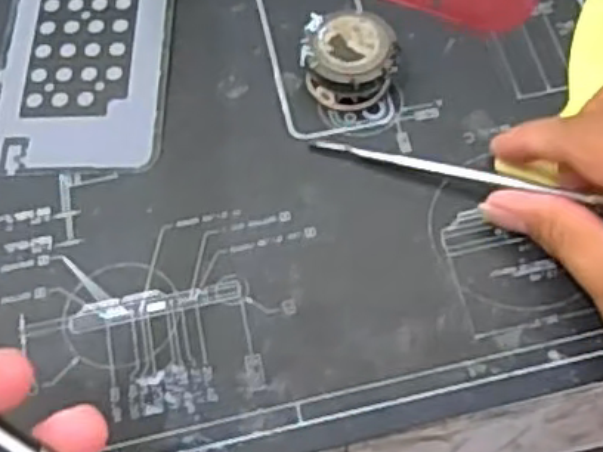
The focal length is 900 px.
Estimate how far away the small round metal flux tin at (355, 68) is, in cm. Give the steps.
Edges: (348, 11), (348, 112)
Real size ≈ 4.3 cm
Size in the image = 112 − 11 = 101 px
Distance = focal length × real size ÷ size in the image = 900 × 4.3 ÷ 101 = 38.3 cm
